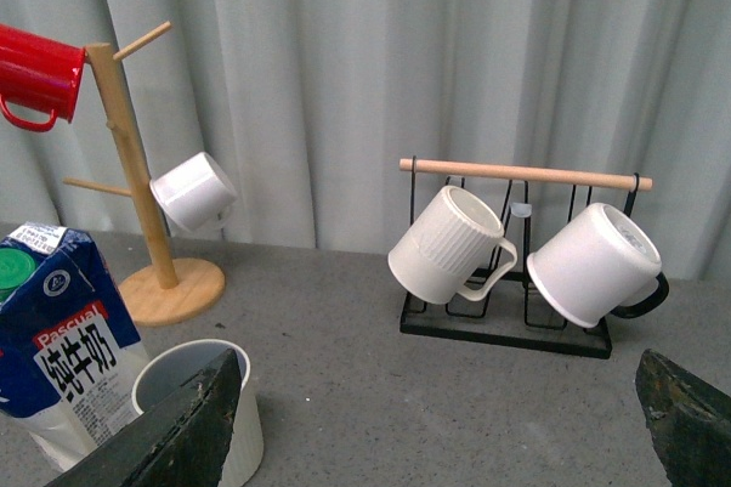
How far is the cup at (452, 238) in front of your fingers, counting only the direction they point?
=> 32.3 centimetres ahead.
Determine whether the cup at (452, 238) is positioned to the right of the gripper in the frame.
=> yes
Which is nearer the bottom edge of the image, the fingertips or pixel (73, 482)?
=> Pixel (73, 482) is closer to the bottom edge than the fingertips.
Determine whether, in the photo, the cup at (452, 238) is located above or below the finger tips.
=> In the photo, the cup at (452, 238) is above the finger tips.
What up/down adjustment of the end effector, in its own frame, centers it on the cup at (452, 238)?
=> Go 14.5 centimetres down.
